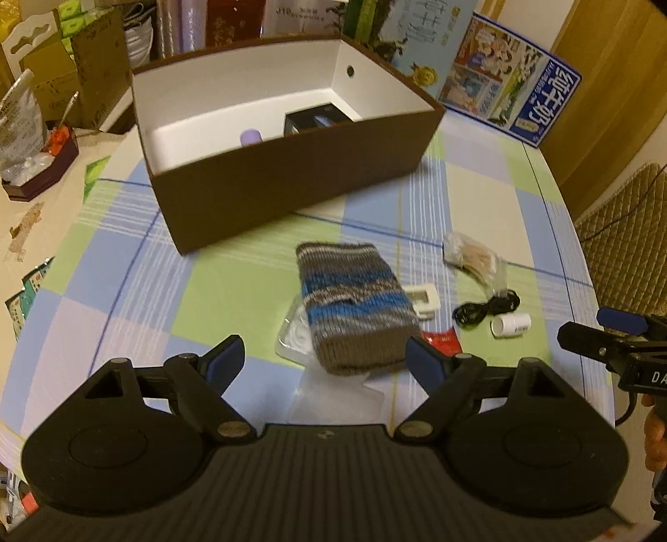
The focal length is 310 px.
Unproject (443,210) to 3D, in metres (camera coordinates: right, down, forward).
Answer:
(0.163, -0.075, 0.404)

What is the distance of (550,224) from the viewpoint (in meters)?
0.44

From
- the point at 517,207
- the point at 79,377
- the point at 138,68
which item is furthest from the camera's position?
the point at 517,207

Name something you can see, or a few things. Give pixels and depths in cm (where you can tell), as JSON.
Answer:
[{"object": "dark case", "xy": [311, 121]}, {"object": "purple cap", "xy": [251, 136]}, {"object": "brown box", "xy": [292, 175], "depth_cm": 29.8}]

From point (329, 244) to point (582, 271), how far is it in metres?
0.45

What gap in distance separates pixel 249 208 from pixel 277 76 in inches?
11.02

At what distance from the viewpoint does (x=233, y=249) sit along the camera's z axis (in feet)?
1.06

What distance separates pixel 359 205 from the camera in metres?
0.38

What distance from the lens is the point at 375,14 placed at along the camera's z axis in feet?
1.25

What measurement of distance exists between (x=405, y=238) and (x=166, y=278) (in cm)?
27.6

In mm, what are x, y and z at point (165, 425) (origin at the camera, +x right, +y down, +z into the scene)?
(-36, 36, 56)

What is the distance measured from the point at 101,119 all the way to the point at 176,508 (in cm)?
127.2

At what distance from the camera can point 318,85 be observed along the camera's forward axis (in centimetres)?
49.1

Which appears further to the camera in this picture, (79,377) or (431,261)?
(431,261)

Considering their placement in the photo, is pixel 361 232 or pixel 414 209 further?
pixel 414 209

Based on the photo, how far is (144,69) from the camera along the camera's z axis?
0.986ft

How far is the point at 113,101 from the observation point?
88.5 cm

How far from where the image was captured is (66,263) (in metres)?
0.27
